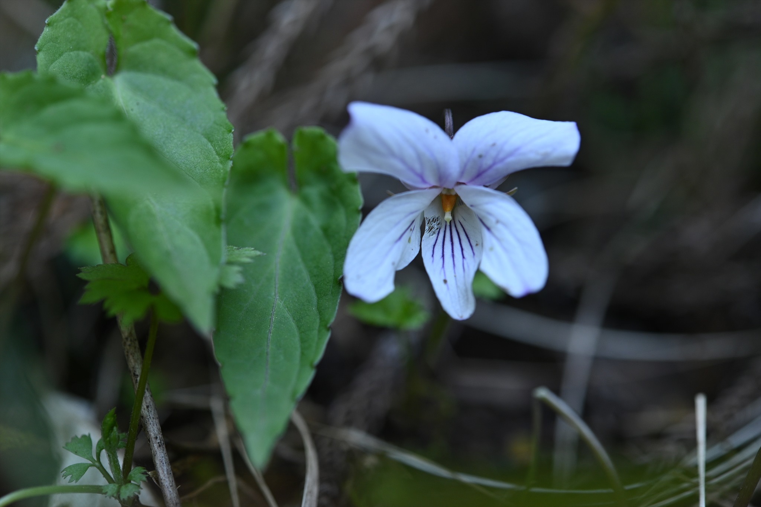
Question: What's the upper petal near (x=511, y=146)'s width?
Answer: 0.2 inches

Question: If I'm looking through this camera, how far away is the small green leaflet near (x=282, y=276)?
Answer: 2.9 inches

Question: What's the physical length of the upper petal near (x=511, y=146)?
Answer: 0.4 inches

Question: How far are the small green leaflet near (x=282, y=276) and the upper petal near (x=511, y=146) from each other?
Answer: 1.0 inches

